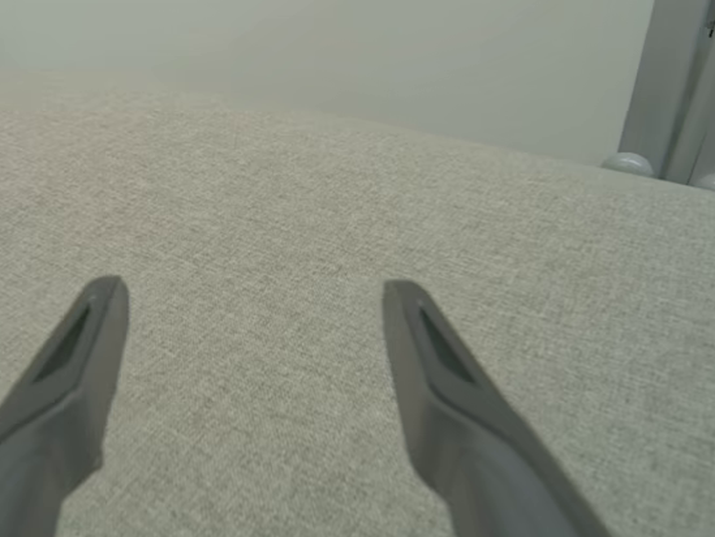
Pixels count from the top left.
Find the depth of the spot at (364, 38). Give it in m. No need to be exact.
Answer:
Around 0.61 m
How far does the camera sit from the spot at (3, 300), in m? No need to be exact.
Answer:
Around 0.20 m
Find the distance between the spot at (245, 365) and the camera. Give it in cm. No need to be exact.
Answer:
Around 18 cm
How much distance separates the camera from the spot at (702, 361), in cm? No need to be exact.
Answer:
Around 19 cm
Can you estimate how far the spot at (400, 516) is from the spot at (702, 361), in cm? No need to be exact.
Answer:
Around 10 cm
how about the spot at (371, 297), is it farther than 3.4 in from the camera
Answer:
Yes
